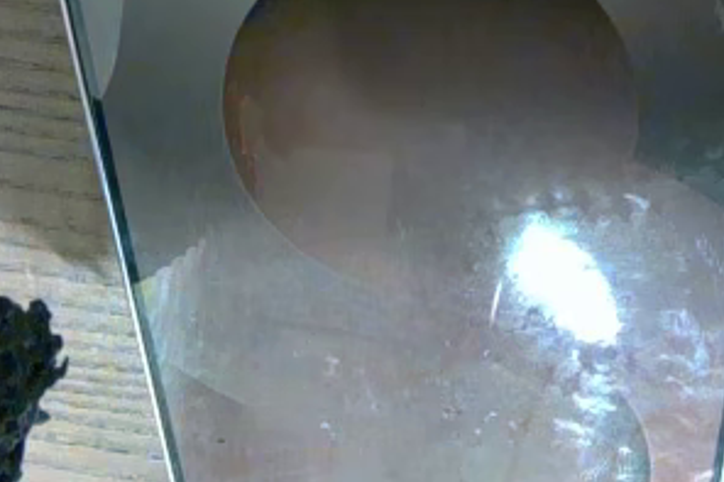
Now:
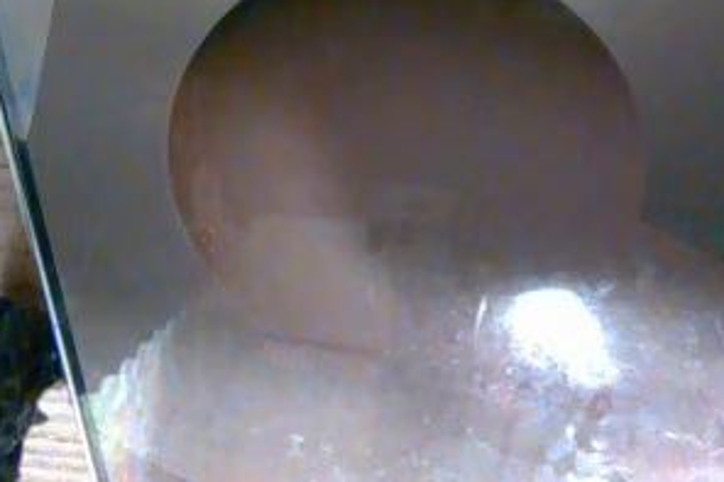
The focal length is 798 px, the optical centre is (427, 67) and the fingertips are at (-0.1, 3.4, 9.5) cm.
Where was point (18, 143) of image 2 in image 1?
[94, 102]
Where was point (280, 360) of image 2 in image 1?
[316, 285]
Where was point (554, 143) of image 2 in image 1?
[559, 95]
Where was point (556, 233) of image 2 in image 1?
[560, 172]
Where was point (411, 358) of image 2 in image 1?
[434, 285]
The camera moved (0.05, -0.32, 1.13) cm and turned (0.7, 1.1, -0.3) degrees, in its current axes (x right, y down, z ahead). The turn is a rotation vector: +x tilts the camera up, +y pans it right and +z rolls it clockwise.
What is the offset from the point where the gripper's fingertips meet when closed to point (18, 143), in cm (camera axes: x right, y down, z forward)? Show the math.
Match in image 1: (94, 102)
Lens distortion: small
Corrected for the turn = (94, 102) rotated by (-0.7, -1.1, 0.3) degrees = (75, 110)
Shift in x = 75 - 18 = 57 px
Pixels from centre = 75 - 427 = -352 px
Depth = (focal length · move right - pixels from centre · move ahead) / shift = (798 · 0.05 - (-352) · 1.13) / 57 = (39.9 - (-397.76)) / 57 = 437.66 / 57 = 7.7 cm
Right of the camera = (x - centre x) · depth / focal length = (18 - 427) · 7.7 / 798 = -3.9 cm
Down from the camera = (y - centre y) · depth / focal length = (143 - 67) · 7.7 / 798 = 0.7 cm
From the fingertips = (right, down, depth) - fingertips = (-3.9, 0.7, 7.7) - (-0.1, 3.4, 9.5) = (-3.8, -2.7, -1.8) cm
Between the fingers? no
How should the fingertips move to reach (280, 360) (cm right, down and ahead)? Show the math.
Match in image 1: (316, 285)
Lens distortion: small
Corrected for the turn = (316, 285) rotated by (-0.7, -1.1, 0.3) degrees = (299, 296)
Shift in y = 296 - 360 = -64 px
Pixels from centre = 296 - 67 = 229 px
Depth = (focal length · move down - pixels from centre · move ahead) / shift = (798 · (-0.32) - 229 · 1.13) / (-64) = (-255.36 - 258.77) / (-64) = -514.13 / (-64) = 8.0 cm
Right of the camera = (x - centre x) · depth / focal length = (280 - 427) · 8.0 / 798 = -1.5 cm
Down from the camera = (y - centre y) · depth / focal length = (360 - 67) · 8.0 / 798 = 2.9 cm
From the fingertips = (right, down, depth) - fingertips = (-1.5, 2.9, 8.0) - (-0.1, 3.4, 9.5) = (-1.4, -0.5, -1.5) cm
Between the fingers? maybe
